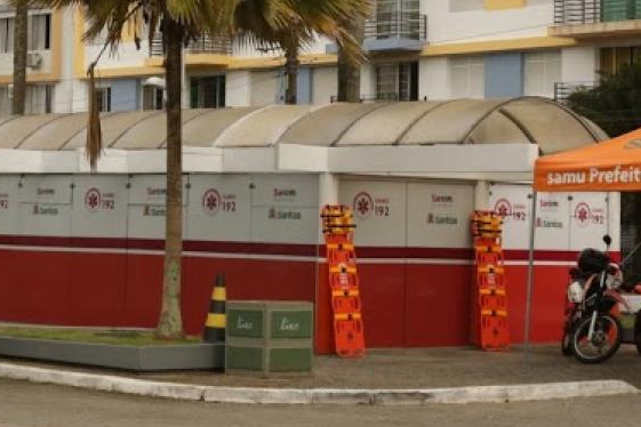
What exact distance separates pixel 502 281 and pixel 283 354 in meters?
5.75

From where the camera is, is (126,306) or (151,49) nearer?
(126,306)

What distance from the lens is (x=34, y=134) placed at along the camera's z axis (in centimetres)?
2963

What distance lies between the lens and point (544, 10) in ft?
161

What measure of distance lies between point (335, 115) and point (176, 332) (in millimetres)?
6007

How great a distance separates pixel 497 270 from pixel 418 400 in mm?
6318

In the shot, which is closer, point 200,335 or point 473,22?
point 200,335

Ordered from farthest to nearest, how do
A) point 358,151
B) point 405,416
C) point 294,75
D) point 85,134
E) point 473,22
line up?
point 473,22 → point 294,75 → point 85,134 → point 358,151 → point 405,416

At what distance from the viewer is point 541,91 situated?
49.2 metres

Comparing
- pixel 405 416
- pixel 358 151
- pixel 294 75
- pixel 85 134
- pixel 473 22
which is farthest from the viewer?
pixel 473 22

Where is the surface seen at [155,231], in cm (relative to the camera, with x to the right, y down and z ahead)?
(-242, 26, 2530)

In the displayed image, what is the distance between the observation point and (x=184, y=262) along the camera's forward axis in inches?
958

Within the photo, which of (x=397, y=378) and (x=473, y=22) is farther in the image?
(x=473, y=22)

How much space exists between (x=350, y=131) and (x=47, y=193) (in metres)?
5.26

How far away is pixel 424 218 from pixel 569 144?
7.33ft

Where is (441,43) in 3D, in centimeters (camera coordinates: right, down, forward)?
(357, -500, 5091)

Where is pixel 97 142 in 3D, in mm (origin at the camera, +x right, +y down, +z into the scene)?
(-2624, -837, 20188)

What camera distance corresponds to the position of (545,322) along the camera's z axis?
25.9m

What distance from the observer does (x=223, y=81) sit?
56.8 m

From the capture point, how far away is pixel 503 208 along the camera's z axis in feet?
82.1

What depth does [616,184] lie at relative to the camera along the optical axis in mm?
19031

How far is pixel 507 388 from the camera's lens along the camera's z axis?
61.1ft

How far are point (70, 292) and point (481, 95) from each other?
25268 millimetres
